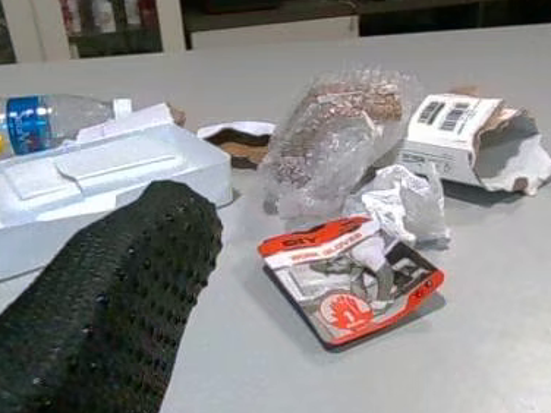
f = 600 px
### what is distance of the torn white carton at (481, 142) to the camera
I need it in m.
0.397 meters

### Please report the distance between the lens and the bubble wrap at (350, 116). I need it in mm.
372 millimeters

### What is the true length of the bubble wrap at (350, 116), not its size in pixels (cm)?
12.0 centimeters

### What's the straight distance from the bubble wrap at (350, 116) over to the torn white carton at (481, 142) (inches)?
3.6 inches

